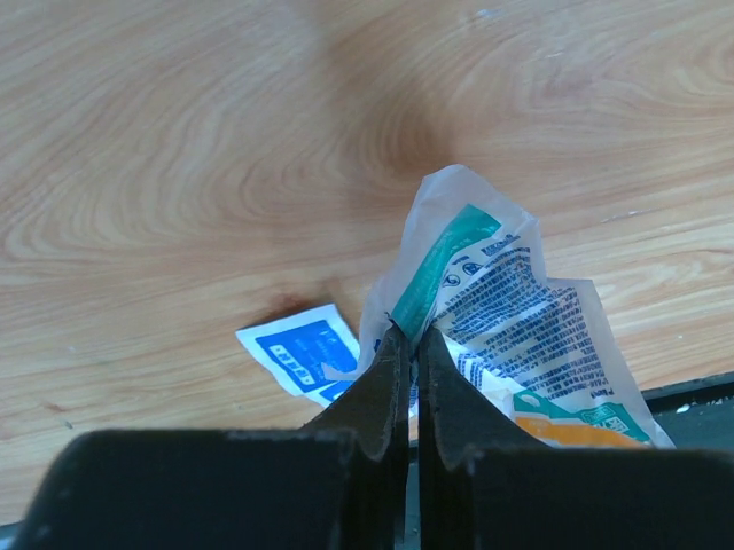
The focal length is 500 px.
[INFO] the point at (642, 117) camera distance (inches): 5.9
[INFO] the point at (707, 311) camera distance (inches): 8.1
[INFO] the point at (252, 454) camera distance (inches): 1.3
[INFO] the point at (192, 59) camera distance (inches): 5.6
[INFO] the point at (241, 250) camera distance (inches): 7.3
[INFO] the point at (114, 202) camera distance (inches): 6.8
